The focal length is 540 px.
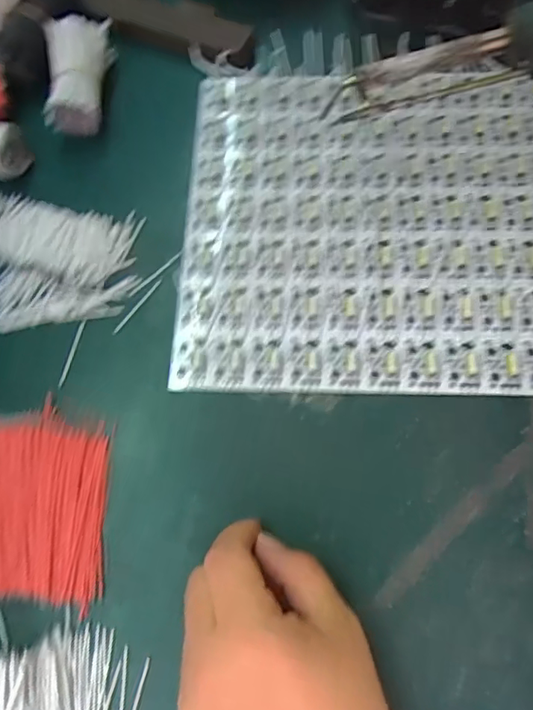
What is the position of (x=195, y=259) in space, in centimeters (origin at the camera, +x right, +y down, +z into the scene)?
(-4.5, -6.1, 34.1)

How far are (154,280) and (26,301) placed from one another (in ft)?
0.263

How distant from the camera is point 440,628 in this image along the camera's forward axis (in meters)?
0.257

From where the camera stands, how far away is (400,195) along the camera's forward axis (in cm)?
35.1

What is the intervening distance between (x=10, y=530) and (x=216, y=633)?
122mm

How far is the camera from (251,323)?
321 millimetres

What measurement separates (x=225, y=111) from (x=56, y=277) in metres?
0.174

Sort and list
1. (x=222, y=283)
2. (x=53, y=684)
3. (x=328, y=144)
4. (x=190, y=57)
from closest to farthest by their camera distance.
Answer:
1. (x=53, y=684)
2. (x=222, y=283)
3. (x=328, y=144)
4. (x=190, y=57)

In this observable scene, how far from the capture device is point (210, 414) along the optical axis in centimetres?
30.6

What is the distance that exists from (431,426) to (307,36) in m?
0.314

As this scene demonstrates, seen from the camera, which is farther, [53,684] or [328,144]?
[328,144]

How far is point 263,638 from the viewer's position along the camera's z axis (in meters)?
0.203

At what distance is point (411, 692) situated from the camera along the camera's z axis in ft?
0.808

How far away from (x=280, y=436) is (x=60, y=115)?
0.266 metres

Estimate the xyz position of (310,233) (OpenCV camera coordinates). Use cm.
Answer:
(2.9, -7.8, 34.4)

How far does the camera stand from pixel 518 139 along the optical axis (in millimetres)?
361

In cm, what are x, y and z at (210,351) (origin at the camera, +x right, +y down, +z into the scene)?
(-3.3, -0.2, 31.8)

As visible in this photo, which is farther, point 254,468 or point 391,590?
point 254,468

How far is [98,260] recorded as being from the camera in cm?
34.4

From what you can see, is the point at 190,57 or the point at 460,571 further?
the point at 190,57

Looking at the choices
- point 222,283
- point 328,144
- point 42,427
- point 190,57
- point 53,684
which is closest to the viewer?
point 53,684

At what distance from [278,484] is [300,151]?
0.227m

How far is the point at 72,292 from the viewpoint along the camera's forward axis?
33.6cm
